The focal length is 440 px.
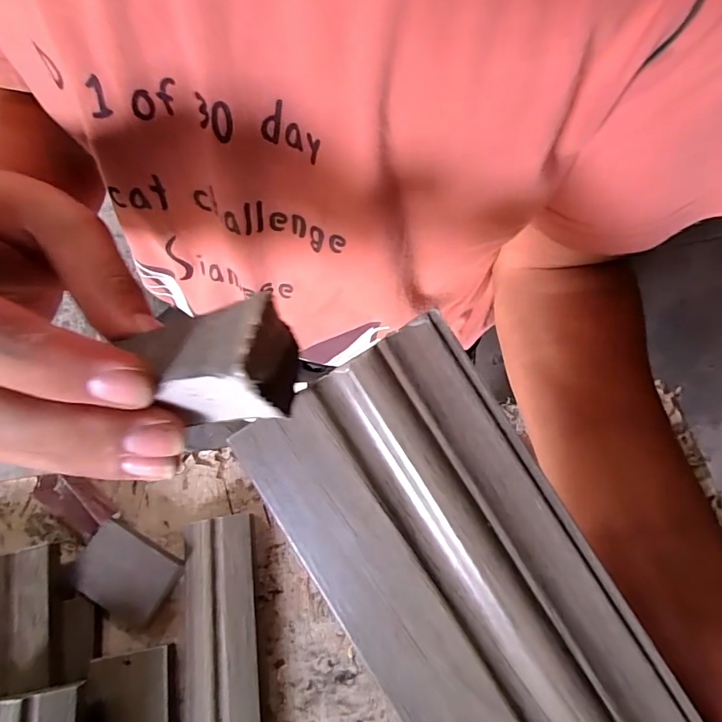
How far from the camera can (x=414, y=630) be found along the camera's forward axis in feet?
0.417

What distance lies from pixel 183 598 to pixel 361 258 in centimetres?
44.1

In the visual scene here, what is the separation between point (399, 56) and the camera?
0.472 feet

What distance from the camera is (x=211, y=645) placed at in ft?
1.459

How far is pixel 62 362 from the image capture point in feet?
0.332

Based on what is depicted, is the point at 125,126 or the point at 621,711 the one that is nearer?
the point at 621,711

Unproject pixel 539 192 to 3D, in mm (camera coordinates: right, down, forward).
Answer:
(80, -75, 197)

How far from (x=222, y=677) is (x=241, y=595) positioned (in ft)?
0.238

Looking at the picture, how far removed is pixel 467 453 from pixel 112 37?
193mm

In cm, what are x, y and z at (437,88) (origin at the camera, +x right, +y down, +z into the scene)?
(2.6, -9.4, 15.2)

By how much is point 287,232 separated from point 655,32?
0.539 feet

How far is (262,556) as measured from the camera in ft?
1.609

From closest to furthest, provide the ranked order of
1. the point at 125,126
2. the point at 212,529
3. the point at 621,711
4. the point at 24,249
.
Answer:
the point at 621,711
the point at 24,249
the point at 125,126
the point at 212,529

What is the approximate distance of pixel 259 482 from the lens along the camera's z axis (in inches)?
5.14

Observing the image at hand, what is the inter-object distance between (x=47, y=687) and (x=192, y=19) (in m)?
0.553

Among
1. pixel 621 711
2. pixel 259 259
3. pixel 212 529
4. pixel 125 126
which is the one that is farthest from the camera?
pixel 212 529

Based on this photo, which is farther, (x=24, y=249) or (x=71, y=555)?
(x=71, y=555)

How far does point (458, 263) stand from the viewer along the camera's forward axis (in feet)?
0.864

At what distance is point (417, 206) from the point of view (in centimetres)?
20.8

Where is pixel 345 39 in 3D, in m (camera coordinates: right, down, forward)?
(-0.005, -0.105, 0.143)

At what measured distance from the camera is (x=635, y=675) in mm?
125

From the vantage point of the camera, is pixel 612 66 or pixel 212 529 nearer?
pixel 612 66

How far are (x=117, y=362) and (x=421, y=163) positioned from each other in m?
0.140
